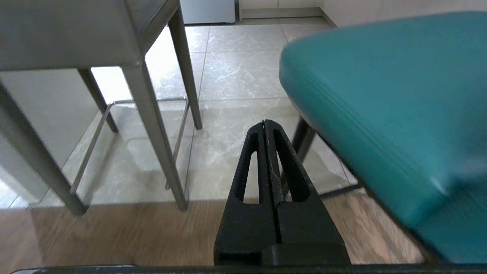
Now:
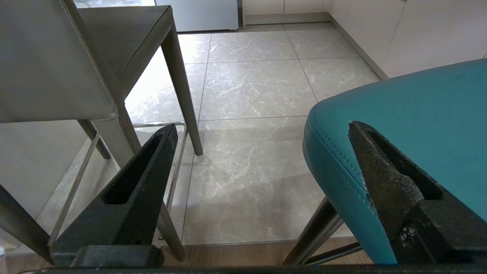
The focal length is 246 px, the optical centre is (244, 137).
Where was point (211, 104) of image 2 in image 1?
[210, 87]
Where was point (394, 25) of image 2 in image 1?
[376, 15]
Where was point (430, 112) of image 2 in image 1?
[359, 42]
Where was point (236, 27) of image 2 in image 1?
[232, 20]
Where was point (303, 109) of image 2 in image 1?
hidden
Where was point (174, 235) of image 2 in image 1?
[179, 184]
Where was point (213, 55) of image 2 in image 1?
[211, 45]
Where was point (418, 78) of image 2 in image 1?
[358, 27]
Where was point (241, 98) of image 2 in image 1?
[237, 82]
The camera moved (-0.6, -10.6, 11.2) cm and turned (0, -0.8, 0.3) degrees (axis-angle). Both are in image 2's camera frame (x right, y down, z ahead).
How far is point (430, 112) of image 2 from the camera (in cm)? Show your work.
Match in image 1: (359, 42)
Lens distortion: small
Corrected for the turn = (359, 42) rotated by (0, 0.8, -0.3) degrees = (363, 41)
Disparity in y = 41 - 112 = -71 px
Pixels from centre = 41 - 137 = -96 px
Depth = (focal length * move down - pixels from centre * move ahead) / disparity = (246 * (-10.6) - (-96) * 11.2) / (-71) = (-2607.6 - (-1075.2)) / (-71) = -1532.4 / (-71) = 21.6 cm
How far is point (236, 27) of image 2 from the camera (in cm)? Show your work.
Match in image 1: (232, 20)
Lens distortion: small
Corrected for the turn = (232, 20) rotated by (0, 0.8, -0.3) degrees = (235, 20)
Disparity in y = 20 - 27 = -7 px, too small to triangulate
Depth by eye ~ 193.0 cm
